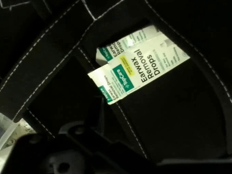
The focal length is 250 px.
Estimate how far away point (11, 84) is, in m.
0.224
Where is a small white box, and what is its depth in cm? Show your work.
Location: (143, 66)
Edges: (100, 88), (175, 44)
Apparent span = √((175 - 100)² + (88 - 44)²) = 87 px
Physical span ≈ 8.8 cm
Depth = focal length × physical span / apparent span = 250 × 8.8 / 87 = 25.3 cm
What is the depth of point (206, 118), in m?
0.261
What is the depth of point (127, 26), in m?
0.241
